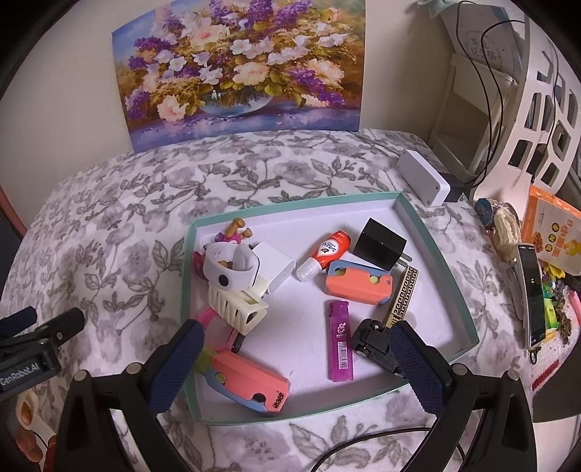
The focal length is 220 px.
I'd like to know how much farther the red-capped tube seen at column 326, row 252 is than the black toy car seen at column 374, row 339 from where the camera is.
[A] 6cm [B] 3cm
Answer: [A]
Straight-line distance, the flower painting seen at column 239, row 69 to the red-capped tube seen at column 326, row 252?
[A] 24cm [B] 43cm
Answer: [B]
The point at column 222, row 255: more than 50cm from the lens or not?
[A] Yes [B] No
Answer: [B]
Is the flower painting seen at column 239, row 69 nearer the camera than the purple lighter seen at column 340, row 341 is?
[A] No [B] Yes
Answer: [A]
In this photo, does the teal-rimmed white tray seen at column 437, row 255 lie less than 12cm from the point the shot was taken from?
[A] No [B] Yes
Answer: [A]
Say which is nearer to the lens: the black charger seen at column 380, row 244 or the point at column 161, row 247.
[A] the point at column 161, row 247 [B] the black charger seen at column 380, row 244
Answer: [B]
